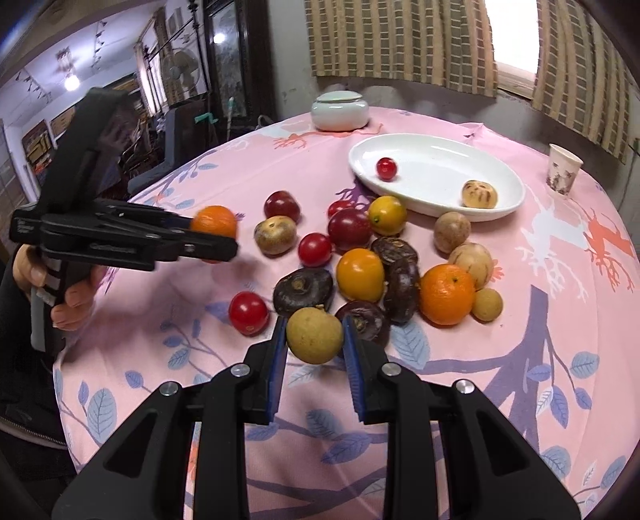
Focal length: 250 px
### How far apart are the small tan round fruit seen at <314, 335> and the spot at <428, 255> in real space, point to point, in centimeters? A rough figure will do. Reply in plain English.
Measured point to point, the small tan round fruit seen at <314, 335> and the spot at <428, 255> are 16 cm apart.

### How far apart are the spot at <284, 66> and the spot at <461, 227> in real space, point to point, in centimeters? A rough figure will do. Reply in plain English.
Measured point to point, the spot at <284, 66> and the spot at <461, 227> are 159 cm apart.

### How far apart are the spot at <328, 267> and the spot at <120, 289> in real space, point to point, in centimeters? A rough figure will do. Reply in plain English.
Measured point to point, the spot at <328, 267> and the spot at <120, 289> are 24 cm apart.

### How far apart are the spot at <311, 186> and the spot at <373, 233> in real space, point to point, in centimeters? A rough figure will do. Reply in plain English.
Measured point to point, the spot at <311, 186> and the spot at <373, 233> are 13 cm apart.

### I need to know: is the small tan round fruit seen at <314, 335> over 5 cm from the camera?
Yes

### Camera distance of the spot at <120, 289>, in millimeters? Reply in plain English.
The distance from the camera to the spot at <120, 289> is 222 mm.

